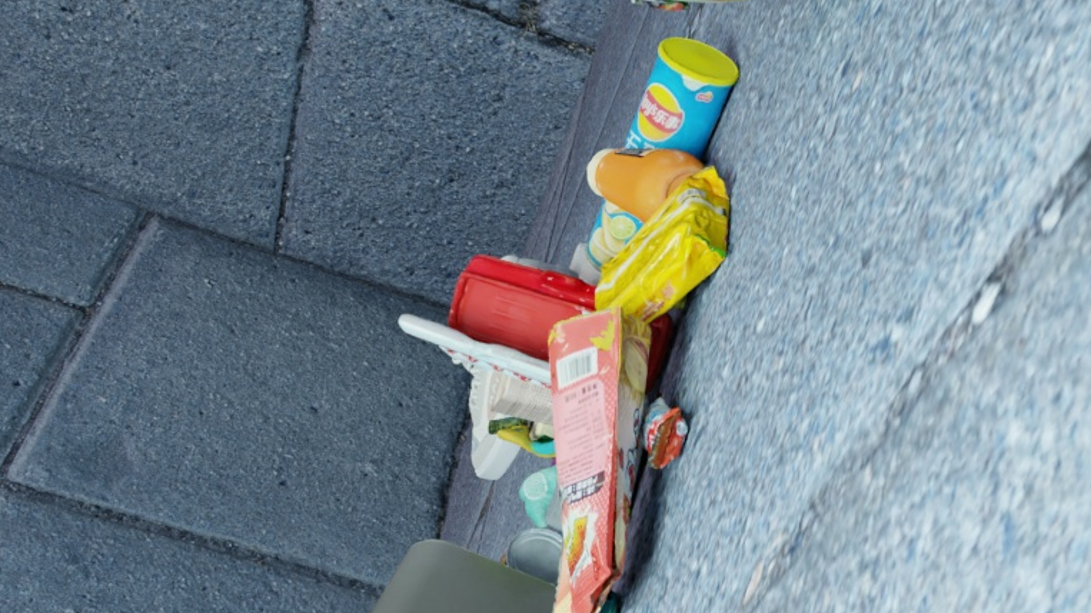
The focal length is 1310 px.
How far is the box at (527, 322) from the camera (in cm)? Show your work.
Edges: (455, 285), (671, 349)
Actual size across the line of sight ~ 18.0 cm
Size in pixels = sqrt((671 - 455)**2 + (349 - 285)**2) = 225 px
Depth = focal length * actual size / size in pixels = 1310 * 18.0 / 225 = 104.8 cm
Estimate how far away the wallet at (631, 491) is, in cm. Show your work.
Edges: (545, 510), (641, 486)
Actual size across the line of sight ~ 7.9 cm
Size in pixels = sqrt((641 - 545)**2 + (510 - 486)**2) = 99 px
Depth = focal length * actual size / size in pixels = 1310 * 7.9 / 99 = 104.5 cm
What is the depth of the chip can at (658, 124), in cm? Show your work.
Edges: (691, 38), (590, 282)
Actual size across the line of sight ~ 23.4 cm
Size in pixels = sqrt((691 - 590)**2 + (282 - 38)**2) = 264 px
Depth = focal length * actual size / size in pixels = 1310 * 23.4 / 264 = 116.1 cm
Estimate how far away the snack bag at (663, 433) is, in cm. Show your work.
Edges: (665, 400), (650, 467)
Actual size across the line of sight ~ 4.7 cm
Size in pixels = sqrt((665 - 650)**2 + (467 - 400)**2) = 69 px
Depth = focal length * actual size / size in pixels = 1310 * 4.7 / 69 = 89.2 cm
